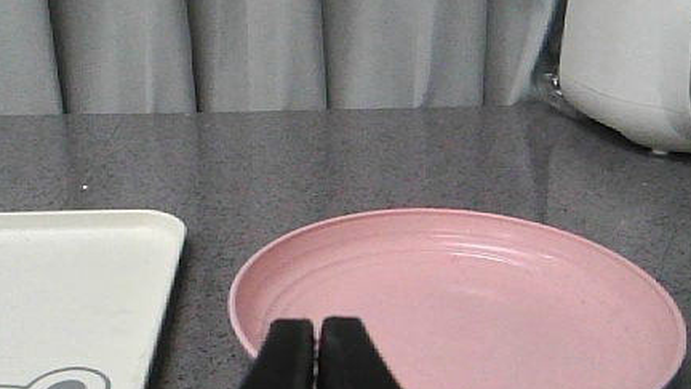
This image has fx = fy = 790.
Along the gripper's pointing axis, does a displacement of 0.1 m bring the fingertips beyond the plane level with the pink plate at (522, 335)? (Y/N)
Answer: N
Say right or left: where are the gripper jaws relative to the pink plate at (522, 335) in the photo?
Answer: left
